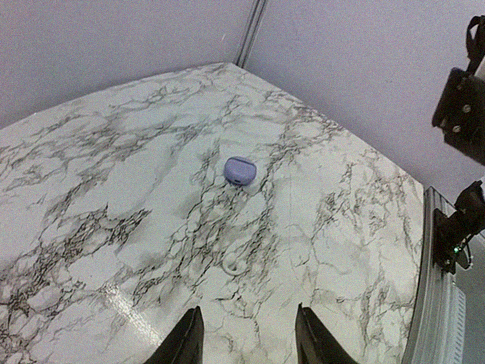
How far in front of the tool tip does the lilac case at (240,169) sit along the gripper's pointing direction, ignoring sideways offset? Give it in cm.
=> 28.9 centimeters
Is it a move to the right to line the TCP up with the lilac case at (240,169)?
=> Nope
